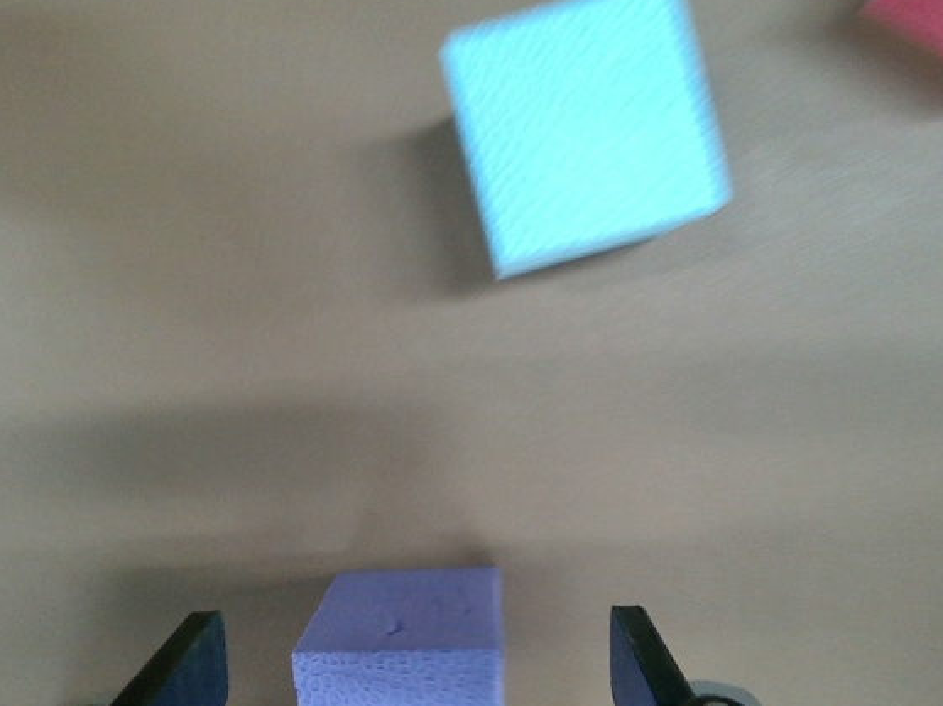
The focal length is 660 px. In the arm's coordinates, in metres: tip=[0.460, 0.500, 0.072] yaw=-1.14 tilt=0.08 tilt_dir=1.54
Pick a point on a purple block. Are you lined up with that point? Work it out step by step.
Purple block: pixel (403, 676)
Spot straight below the gripper: (445, 530)
Error right in the image ≈ -0.007 m
Error up in the image ≈ -0.023 m
Image right, in the arm's axes = (cos(yaw), sin(yaw)) = (cos(-1.14), sin(-1.14)) = (0.418, -0.909)
Image up, in the arm's axes = (-sin(yaw), cos(yaw)) = (0.909, 0.418)
Move = error right * image right + error up * image up = -0.007 * (0.418, -0.909) + (-0.023) * (0.909, 0.418) = (-0.024, -0.003) m
Target = tip + move = (0.460, 0.500) + (-0.024, -0.003) = (0.436, 0.497) m
Distance to move = sqrt((-0.024)^2 + (-0.003)^2) = 0.024 m
Lined up (within 0.02 m)? 0.024 >= 0.02, so no
